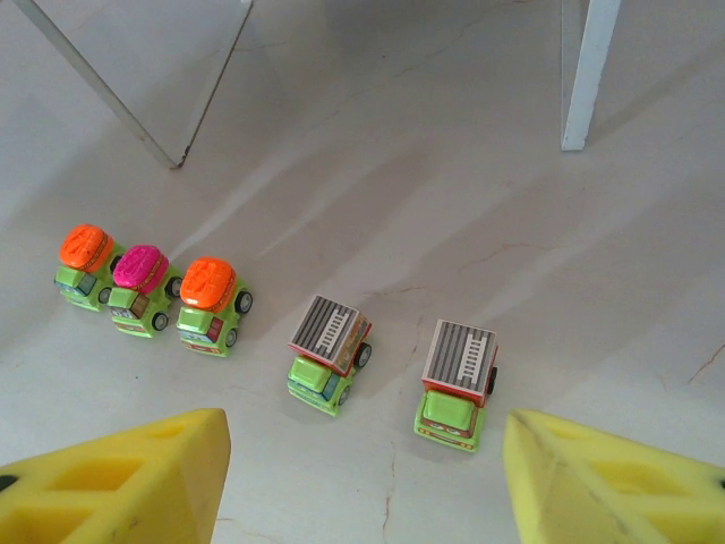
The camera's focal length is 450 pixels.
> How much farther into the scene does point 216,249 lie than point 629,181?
Roughly 2 in
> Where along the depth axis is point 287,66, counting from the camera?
Roughly 14 in
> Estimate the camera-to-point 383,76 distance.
Roughly 13 in
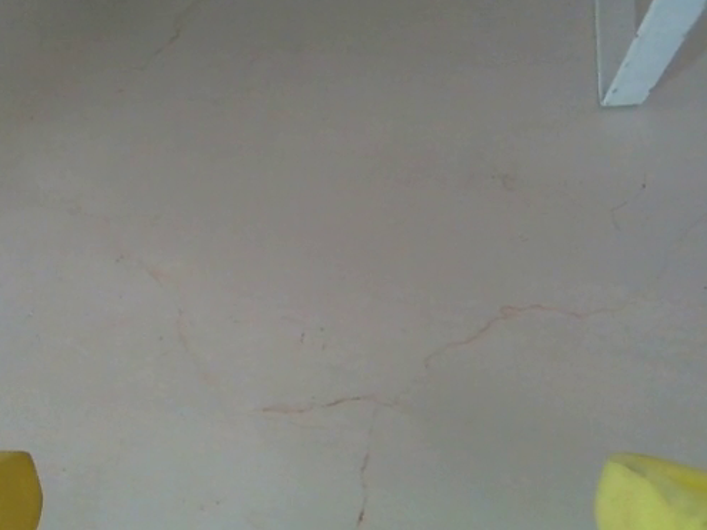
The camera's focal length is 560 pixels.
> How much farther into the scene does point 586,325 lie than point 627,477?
Roughly 3 in
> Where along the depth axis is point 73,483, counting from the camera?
Roughly 7 in
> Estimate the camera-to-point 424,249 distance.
Roughly 7 in
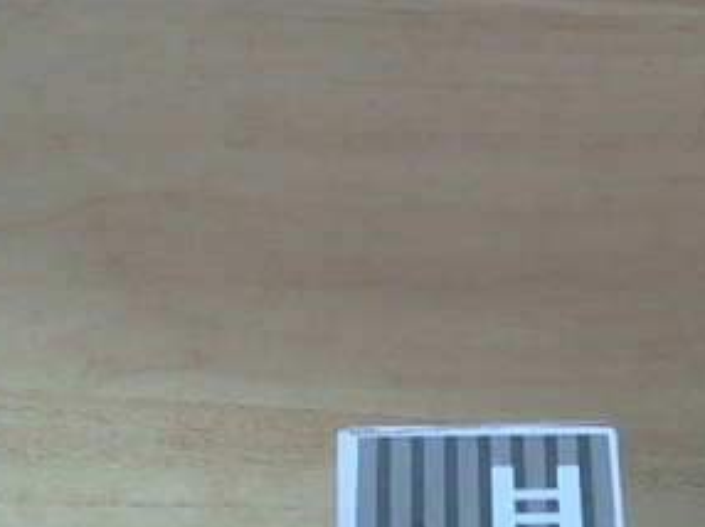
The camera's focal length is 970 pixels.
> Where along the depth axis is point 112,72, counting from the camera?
Roughly 6 in
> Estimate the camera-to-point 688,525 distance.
Roughly 5 in
